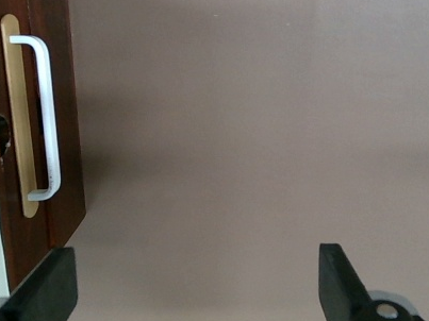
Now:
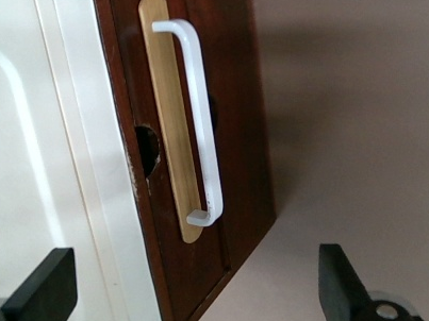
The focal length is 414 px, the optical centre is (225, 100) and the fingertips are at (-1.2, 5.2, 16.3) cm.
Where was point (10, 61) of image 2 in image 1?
out of view
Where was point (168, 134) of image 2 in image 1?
[17, 125]
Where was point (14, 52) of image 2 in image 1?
out of view
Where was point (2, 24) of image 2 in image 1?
out of view
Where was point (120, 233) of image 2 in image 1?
out of view
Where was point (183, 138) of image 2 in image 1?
[26, 130]
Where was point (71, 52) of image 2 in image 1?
out of view
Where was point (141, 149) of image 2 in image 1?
out of view
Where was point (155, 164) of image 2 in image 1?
[6, 148]
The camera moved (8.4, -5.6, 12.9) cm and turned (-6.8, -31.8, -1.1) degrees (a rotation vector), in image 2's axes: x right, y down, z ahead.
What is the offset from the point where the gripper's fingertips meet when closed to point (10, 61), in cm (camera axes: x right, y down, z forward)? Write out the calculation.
Match in image 1: out of view, so can't triangulate
Depth ≈ 21.9 cm
Right of the camera = (x − centre x) × depth ÷ focal length = (10 − 225) × 21.9 ÷ 414 = -11.4 cm
Down from the camera = (y − centre y) × depth ÷ focal length = (61 − 100) × 21.9 ÷ 414 = -2.1 cm
Offset = (right, down, depth) − fingertips = (-11.4, -2.1, 21.9) − (-1.2, 5.2, 16.3) = (-10.2, -7.3, 5.6) cm
Would the fingertips close on that exact spot? no
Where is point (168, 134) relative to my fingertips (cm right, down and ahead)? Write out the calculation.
Match in image 1: (17, 125)
Lens distortion: small
Corrected for the turn = (17, 125) rotated by (6.8, 31.8, 1.1) degrees = (262, 73)
Disparity in x = 262 − 168 = 94 px
Pixels from centre = 262 − 225 = 37 px
Depth = (focal length × move right − pixels from centre × move ahead) ÷ disparity = (414 × 8.4 − 37 × 12.9) ÷ 94 = (3477.6 − 477.3) ÷ 94 = 3000.3 ÷ 94 = 31.9 cm
Right of the camera = (x − centre x) × depth ÷ focal length = (168 − 225) × 31.9 ÷ 414 = -4.4 cm
Down from the camera = (y − centre y) × depth ÷ focal length = (134 − 100) × 31.9 ÷ 414 = 2.6 cm
Offset = (right, down, depth) − fingertips = (-4.4, 2.6, 31.9) − (-1.2, 5.2, 16.3) = (-3.2, -2.6, 15.6) cm
Would the fingertips close on that exact spot? no
